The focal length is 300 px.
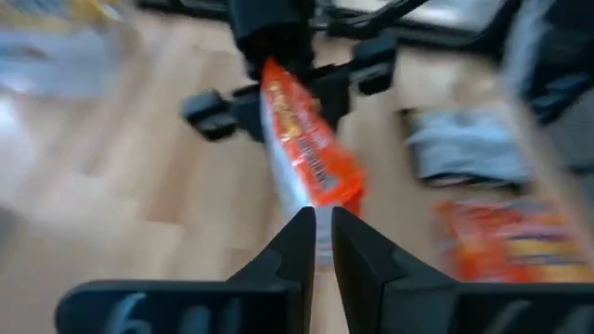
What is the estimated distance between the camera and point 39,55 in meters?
0.320

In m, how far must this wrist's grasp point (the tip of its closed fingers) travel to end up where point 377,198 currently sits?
0.227

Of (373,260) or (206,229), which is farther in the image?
(206,229)

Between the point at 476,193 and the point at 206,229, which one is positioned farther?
the point at 476,193

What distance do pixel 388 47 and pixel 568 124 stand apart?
2.153ft

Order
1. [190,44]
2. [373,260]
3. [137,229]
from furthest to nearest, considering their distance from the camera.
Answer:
[190,44] → [137,229] → [373,260]

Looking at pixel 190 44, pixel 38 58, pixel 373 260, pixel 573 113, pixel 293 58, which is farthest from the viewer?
pixel 573 113

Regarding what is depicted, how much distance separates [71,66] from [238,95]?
0.233 m

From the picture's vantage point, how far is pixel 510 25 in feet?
1.608

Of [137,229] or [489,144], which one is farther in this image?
[489,144]

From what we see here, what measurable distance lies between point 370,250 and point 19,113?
42.4 centimetres

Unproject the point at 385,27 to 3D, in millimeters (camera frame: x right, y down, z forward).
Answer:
(149, -246, 516)

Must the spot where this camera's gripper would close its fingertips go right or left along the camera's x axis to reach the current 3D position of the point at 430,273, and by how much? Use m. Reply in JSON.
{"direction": "right", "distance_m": 0.017}

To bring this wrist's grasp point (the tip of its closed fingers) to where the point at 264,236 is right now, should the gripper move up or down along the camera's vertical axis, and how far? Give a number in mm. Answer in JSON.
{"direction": "down", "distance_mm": 43}

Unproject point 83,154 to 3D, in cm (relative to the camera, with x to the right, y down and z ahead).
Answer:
(-22.3, -1.6, 30.9)

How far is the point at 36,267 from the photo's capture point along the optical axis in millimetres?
239

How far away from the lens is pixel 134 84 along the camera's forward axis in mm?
382

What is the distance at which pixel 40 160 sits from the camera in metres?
0.298

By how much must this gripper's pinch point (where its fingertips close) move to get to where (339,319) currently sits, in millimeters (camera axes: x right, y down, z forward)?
(23, 104, 135)

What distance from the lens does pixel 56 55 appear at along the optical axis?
12.72 inches

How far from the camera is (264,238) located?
27.9cm

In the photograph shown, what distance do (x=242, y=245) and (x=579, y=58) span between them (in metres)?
0.678

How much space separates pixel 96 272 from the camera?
0.794 ft

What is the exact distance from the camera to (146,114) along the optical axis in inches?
13.93

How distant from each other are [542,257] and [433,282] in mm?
281

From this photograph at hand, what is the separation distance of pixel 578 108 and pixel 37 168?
91.2cm

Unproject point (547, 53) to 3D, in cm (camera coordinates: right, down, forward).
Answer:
(45.2, -21.2, 54.2)
